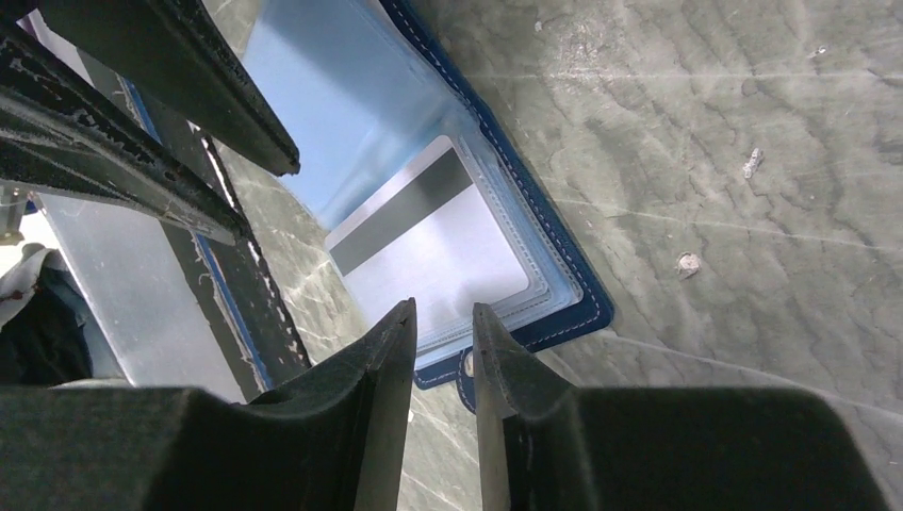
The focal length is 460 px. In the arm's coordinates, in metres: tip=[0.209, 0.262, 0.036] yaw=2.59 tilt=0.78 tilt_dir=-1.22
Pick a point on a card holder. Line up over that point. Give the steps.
Card holder: pixel (367, 93)
Where the gripper would land: (466, 295)
Gap right in the image ≈ -0.039 m
Gap up in the image ≈ 0.064 m
Image right, in the arm's axes = (cos(yaw), sin(yaw)) = (cos(2.59), sin(2.59)) = (-0.852, 0.524)
Image up, in the arm's axes = (-sin(yaw), cos(yaw)) = (-0.524, -0.852)
Move = gap right × image right + gap up × image up = -0.039 × (-0.852, 0.524) + 0.064 × (-0.524, -0.852) = (0.000, -0.075) m
Goal = tip + move = (0.209, 0.262) + (0.000, -0.075) = (0.209, 0.187) m
Distance to move = √(0.000² + (-0.075)²) = 0.075 m
Lined up already (within 0.02 m)? 0.075 ≥ 0.02, so no
